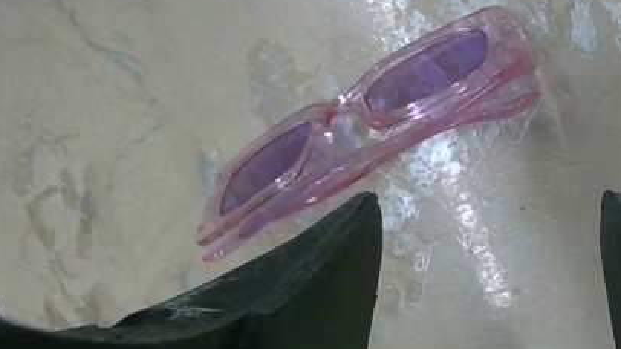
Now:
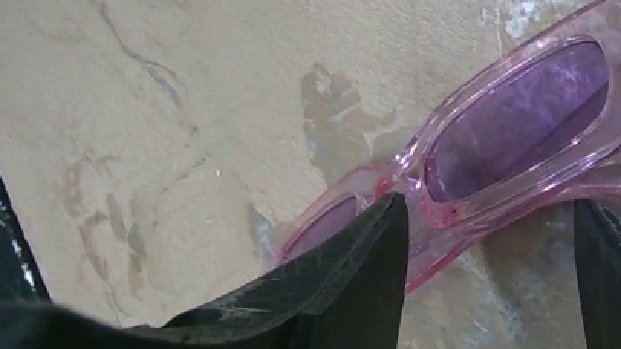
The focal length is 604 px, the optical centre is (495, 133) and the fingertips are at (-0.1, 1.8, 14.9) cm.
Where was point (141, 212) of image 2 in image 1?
[95, 178]
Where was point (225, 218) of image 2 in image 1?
[177, 169]
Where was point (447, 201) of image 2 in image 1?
[382, 114]
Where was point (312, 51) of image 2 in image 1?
[257, 31]
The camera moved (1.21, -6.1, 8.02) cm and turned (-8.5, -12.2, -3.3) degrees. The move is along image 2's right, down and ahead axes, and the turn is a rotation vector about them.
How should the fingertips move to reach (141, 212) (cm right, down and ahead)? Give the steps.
Match in image 1: (95, 178)
Lens distortion: small
Without the rotation = (95, 178) rotated by (8.5, 12.2, 3.3) degrees = (259, 71)
Parallax in y = 71 - 212 = -141 px
Pixels from centre = 71 - 133 = -62 px
Depth = (focal length * move down - pixels from centre * move ahead) / parallax = (604 * (-6.1) - (-62) * 8.02) / (-141) = (-3684.4 - (-497.24)) / (-141) = -3187.16 / (-141) = 22.6 cm
Right of the camera ≈ -13.4 cm
Down from the camera ≈ 3.0 cm
Offset = (right, down, depth) - fingertips = (-13.4, 3.0, 22.6) - (-0.1, 1.8, 14.9) = (-13.3, 1.2, 7.7) cm
Would closing now pinch that exact spot? no
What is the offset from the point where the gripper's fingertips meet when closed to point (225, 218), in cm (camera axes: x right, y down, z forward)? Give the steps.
Match in image 1: (177, 169)
Lens distortion: small
Without the rotation = (177, 169) rotated by (8.5, 12.2, 3.3) degrees = (327, 66)
Parallax in y = 66 - 218 = -152 px
Pixels from centre = 66 - 133 = -67 px
Depth = (focal length * move down - pixels from centre * move ahead) / parallax = (604 * (-6.1) - (-67) * 8.02) / (-152) = (-3684.4 - (-537.34)) / (-152) = -3147.06 / (-152) = 20.7 cm
Right of the camera = (x - centre x) * depth / focal length = (225 - 495) * 20.7 / 604 = -9.3 cm
Down from the camera = (y - centre y) * depth / focal length = (218 - 133) * 20.7 / 604 = 2.9 cm
Offset = (right, down, depth) - fingertips = (-9.3, 2.9, 20.7) - (-0.1, 1.8, 14.9) = (-9.2, 1.1, 5.8) cm
Would closing now pinch that exact spot? no
